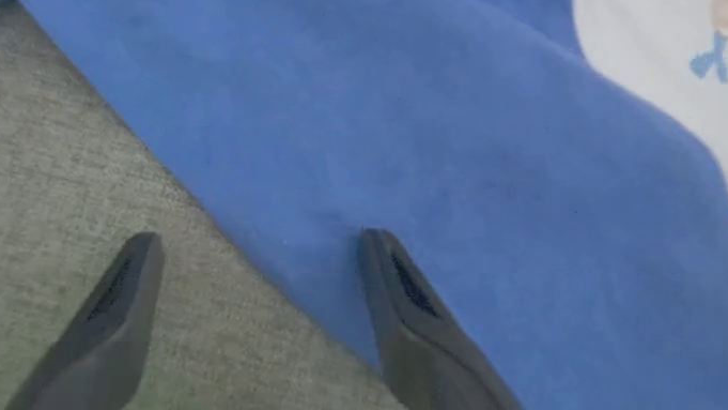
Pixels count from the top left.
| camera depth of the spot at column 18, row 329 (centimeters) | 10 |
| the spot at column 127, row 184 camera distance (centimeters) | 11 |
| proximity winner the spot at column 347, row 375 vs the spot at column 726, row 106 | spot at column 347, row 375 |
| the spot at column 165, row 185 depth value (centimeters) | 12 |
| 3D distance between the spot at column 347, row 375 and the spot at column 18, row 329 (centimeters) | 7 |
